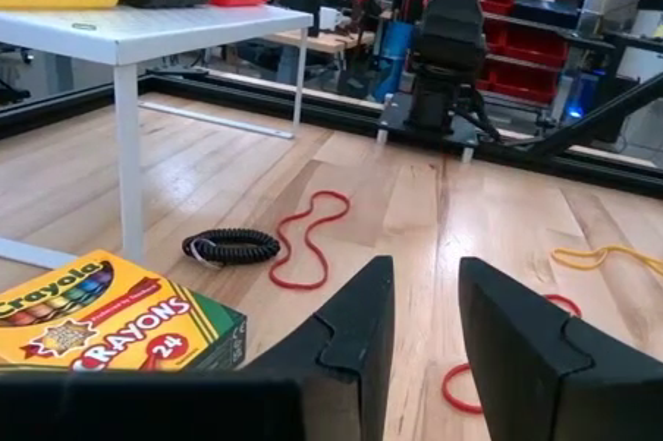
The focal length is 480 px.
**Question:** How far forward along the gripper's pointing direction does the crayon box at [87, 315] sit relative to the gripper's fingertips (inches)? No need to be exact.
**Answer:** That'd be 3 in.

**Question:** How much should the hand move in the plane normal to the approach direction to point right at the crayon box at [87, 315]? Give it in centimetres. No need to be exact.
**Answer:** It's 14 cm left and 6 cm down.

